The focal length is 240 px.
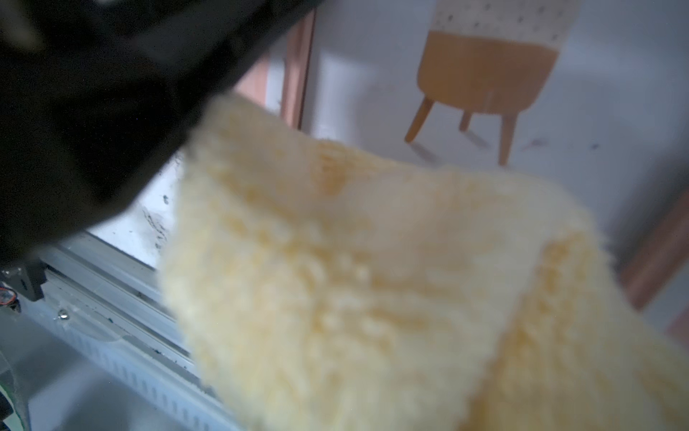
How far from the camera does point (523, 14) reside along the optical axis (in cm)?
6.4

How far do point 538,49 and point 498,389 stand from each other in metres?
0.080

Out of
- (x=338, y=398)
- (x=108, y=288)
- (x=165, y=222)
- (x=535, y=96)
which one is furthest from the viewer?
(x=108, y=288)

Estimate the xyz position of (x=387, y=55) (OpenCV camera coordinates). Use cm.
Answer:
(1.7, -4.7, 7.9)

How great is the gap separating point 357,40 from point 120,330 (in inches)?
11.89

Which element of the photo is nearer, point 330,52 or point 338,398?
point 338,398

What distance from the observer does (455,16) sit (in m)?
0.069

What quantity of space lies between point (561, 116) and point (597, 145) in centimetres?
1.2

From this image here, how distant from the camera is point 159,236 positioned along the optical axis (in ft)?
0.550

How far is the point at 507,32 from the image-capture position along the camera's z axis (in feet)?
0.217

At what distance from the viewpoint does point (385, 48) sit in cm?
7.8

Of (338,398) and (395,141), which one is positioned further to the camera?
(395,141)

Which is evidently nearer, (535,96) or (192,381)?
(535,96)

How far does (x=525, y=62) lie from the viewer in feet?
0.220

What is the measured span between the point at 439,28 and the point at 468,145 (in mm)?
33

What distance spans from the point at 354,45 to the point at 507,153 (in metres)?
0.059

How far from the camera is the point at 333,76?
0.087 metres

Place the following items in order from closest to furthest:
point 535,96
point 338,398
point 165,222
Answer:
point 338,398 → point 535,96 → point 165,222

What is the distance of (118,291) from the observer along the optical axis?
20.5 centimetres

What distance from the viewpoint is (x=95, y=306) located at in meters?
0.229

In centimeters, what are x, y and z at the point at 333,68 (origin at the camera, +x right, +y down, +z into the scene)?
(-0.1, -4.7, 8.6)

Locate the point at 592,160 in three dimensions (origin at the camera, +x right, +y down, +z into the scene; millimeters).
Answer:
(73, -14, 69)

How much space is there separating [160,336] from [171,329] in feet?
0.069
